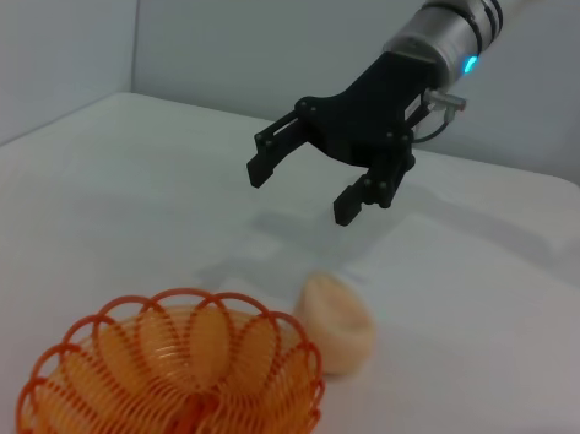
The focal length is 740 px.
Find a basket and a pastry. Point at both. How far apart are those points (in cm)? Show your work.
Basket: at (206, 303), depth: about 42.9 cm
Pastry: at (340, 325), depth: about 45.1 cm
Gap in the image plane: about 8.2 cm
Depth gap = 45.1 - 42.9 = 2.2 cm
Total distance = sqrt(gap in the image plane^2 + depth gap^2) = sqrt(8.2^2 + 2.2^2) = 8.5 cm
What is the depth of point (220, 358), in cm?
41.4
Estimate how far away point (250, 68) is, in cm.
96.3
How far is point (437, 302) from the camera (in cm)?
57.2
